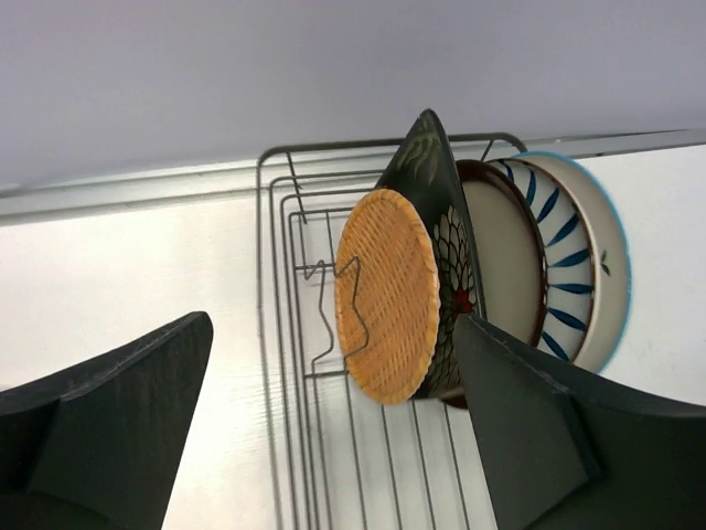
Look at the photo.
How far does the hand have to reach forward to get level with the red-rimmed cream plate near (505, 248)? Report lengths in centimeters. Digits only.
12
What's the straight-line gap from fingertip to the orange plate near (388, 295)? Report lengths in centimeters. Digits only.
21
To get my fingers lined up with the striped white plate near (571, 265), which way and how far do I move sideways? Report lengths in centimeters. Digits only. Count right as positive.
16
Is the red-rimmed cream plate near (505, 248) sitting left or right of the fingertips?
right
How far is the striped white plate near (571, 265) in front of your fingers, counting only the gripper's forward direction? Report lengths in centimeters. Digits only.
11
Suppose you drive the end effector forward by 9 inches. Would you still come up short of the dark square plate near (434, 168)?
No
